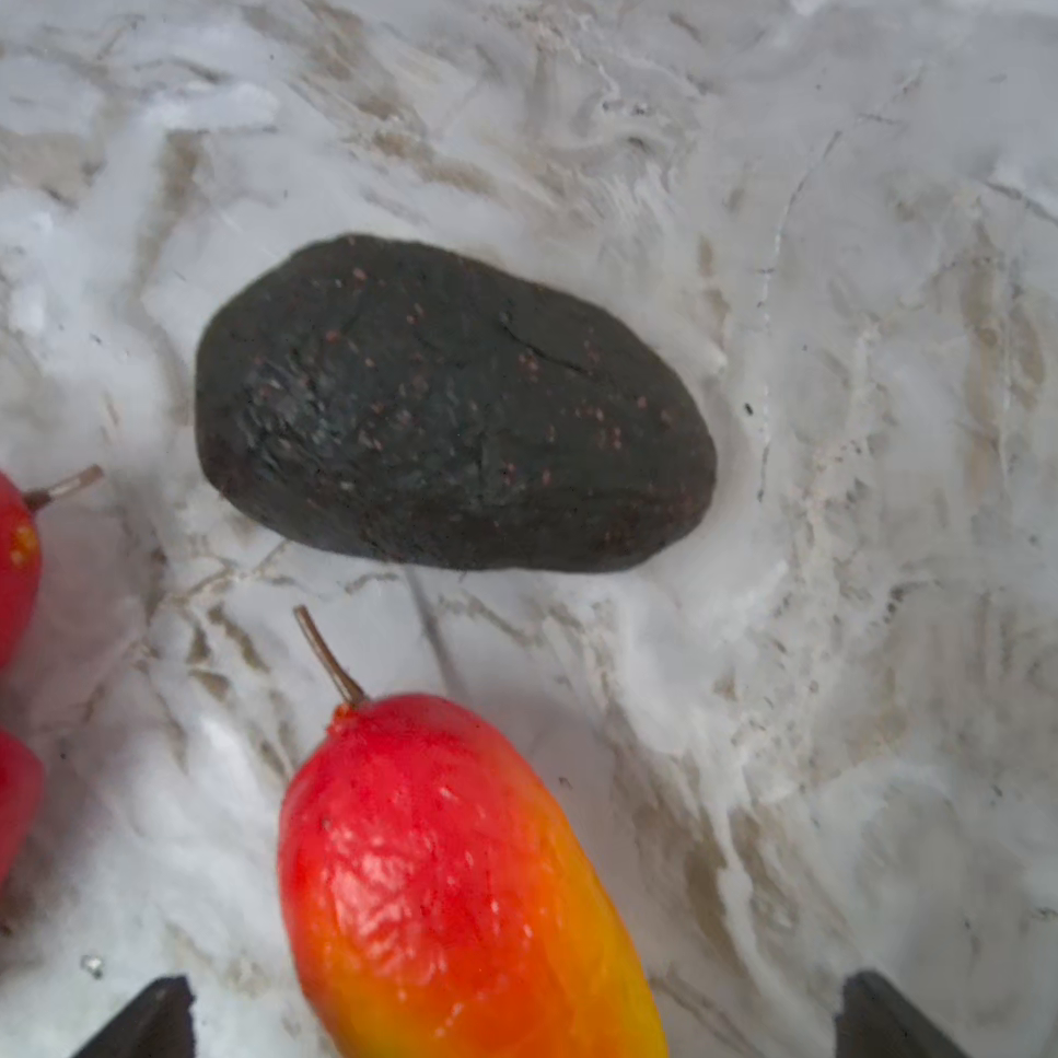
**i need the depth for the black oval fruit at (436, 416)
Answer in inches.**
4.4 inches.

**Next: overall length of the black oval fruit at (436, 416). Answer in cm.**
8.5 centimetres.

